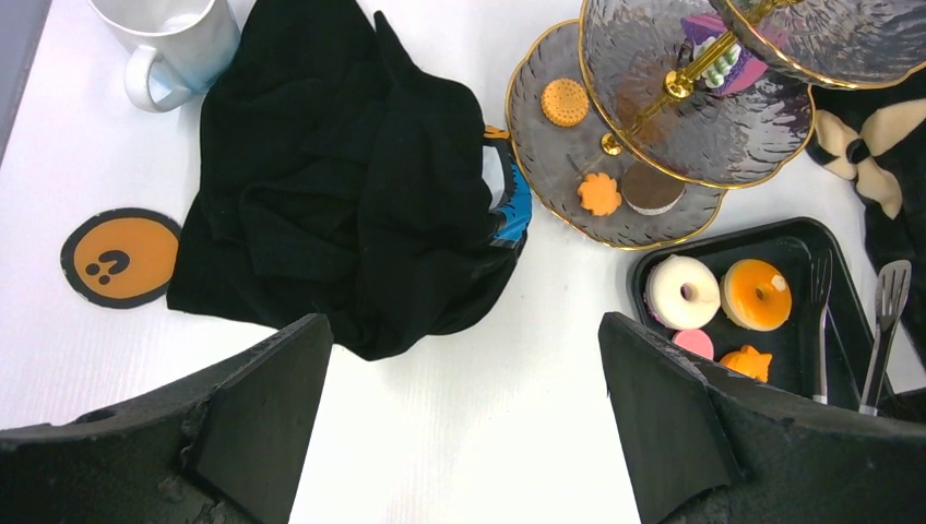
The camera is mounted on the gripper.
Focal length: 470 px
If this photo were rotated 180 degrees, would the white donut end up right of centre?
no
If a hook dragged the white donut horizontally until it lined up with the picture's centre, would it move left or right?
left
